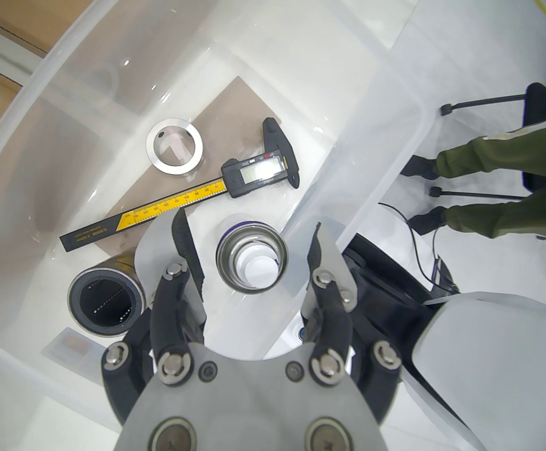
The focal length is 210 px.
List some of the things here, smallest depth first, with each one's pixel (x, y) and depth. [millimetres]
1. clear plastic bin: [72, 141], 129 mm
2. black cylindrical container: [106, 298], 140 mm
3. silver metal ring: [197, 156], 183 mm
4. black digital caliper: [278, 162], 194 mm

